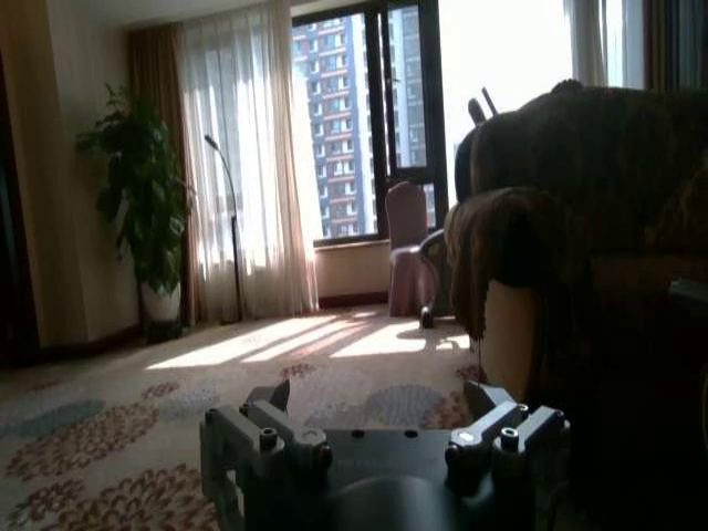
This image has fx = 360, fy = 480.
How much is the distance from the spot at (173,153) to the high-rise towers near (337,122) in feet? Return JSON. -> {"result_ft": 5.2}
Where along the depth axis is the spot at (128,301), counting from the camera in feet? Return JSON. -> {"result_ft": 11.2}
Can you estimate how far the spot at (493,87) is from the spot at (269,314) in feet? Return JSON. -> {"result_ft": 9.2}
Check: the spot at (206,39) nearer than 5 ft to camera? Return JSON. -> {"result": false}
